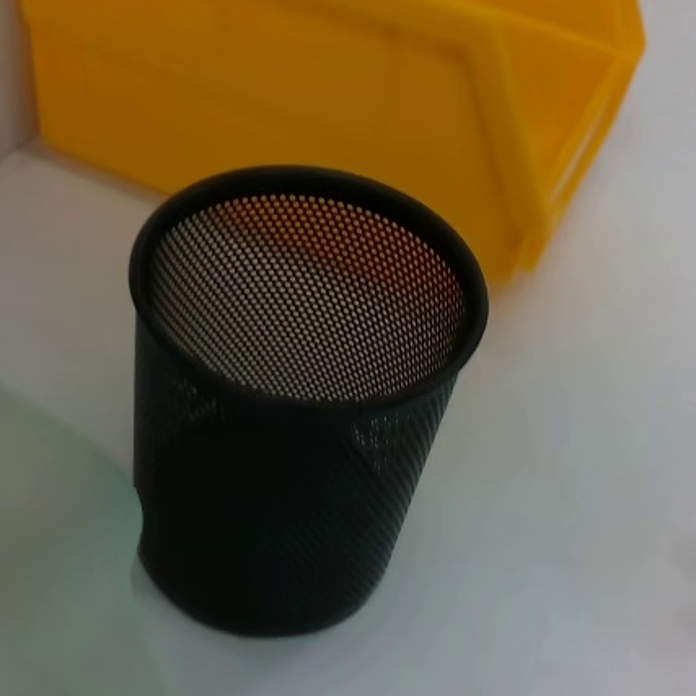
Judging from the image, the pen holder @ (303, 405) is about 13 centimeters long.
The pen holder @ (303, 405) is approximately 8 centimeters in width.
Along the camera's viewing axis, the bin @ (338, 77) is 32 centimeters out.
